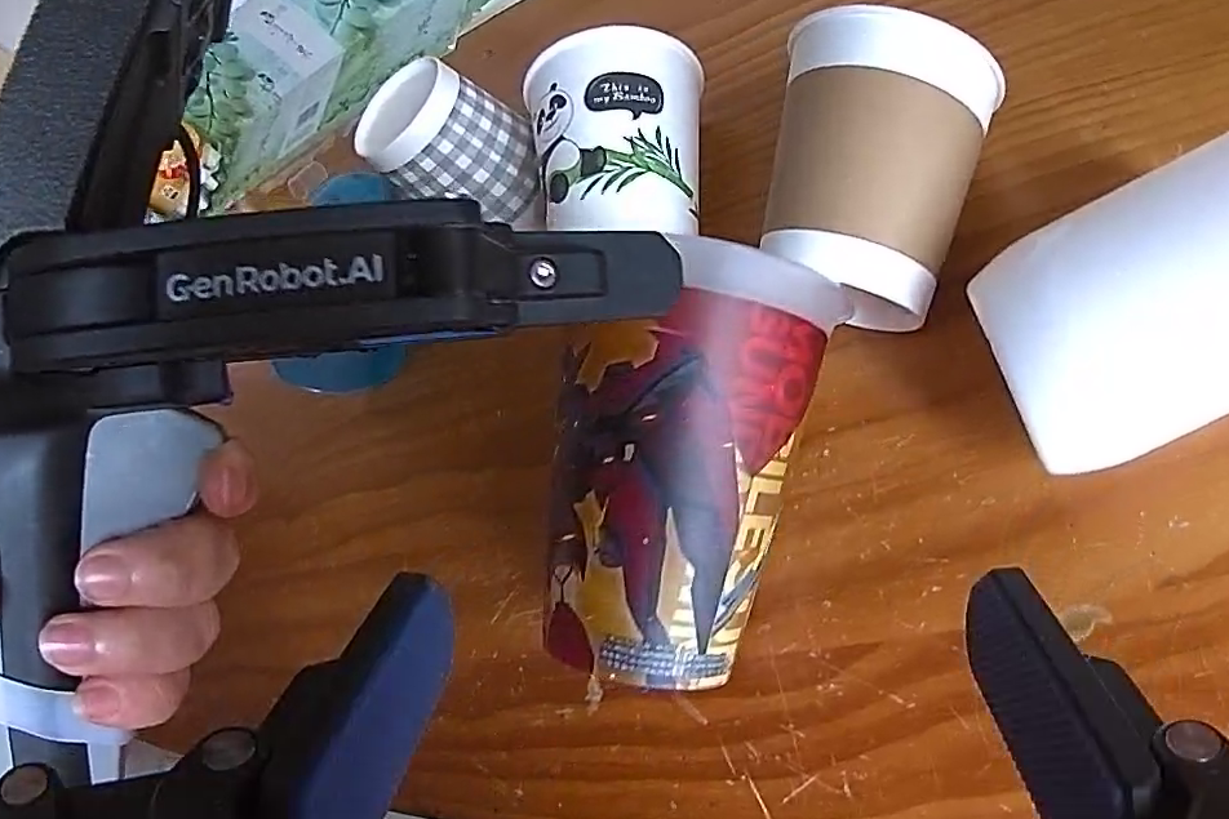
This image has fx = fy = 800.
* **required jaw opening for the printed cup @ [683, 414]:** 61 mm
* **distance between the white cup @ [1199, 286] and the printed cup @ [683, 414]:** 126 mm
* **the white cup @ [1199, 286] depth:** 155 mm
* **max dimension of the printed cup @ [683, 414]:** 117 mm
